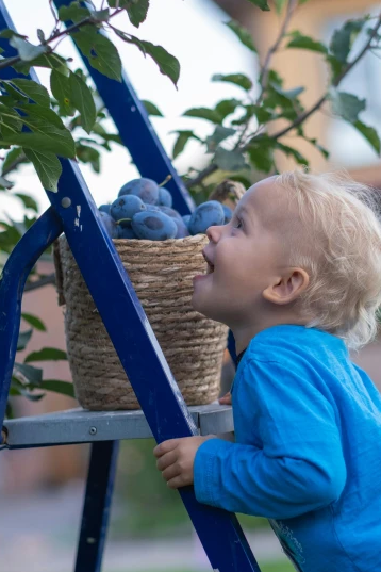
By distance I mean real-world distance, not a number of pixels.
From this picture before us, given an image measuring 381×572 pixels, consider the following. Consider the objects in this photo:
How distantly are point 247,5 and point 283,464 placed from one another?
10.4m

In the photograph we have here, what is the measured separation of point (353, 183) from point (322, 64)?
946cm

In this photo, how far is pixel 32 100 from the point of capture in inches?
56.2

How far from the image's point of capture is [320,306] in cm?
153

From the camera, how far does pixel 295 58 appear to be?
10662 millimetres

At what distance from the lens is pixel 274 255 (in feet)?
5.00

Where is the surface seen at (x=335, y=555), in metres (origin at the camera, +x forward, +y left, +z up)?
(1.35, -0.20, -0.37)

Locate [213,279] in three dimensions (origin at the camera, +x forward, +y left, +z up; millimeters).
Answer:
(1532, -36, 10)

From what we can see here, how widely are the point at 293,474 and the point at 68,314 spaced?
55cm

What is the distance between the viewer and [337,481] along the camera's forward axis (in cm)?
131

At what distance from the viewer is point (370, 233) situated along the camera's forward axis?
1553 millimetres

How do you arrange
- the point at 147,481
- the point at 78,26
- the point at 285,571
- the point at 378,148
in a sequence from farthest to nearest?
the point at 147,481 > the point at 285,571 > the point at 378,148 > the point at 78,26

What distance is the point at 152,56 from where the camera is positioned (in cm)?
139

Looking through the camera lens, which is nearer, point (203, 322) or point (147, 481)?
point (203, 322)

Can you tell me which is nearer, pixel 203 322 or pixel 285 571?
pixel 203 322

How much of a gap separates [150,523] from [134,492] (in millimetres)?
489

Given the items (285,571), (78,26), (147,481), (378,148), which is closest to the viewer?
(78,26)

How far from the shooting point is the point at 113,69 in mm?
1346

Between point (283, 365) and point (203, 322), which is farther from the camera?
point (203, 322)

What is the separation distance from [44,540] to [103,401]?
9.11 m

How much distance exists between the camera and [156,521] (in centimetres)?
982

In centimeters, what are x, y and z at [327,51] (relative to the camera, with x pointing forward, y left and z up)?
(211, -29, 50)

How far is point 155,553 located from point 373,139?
291 inches
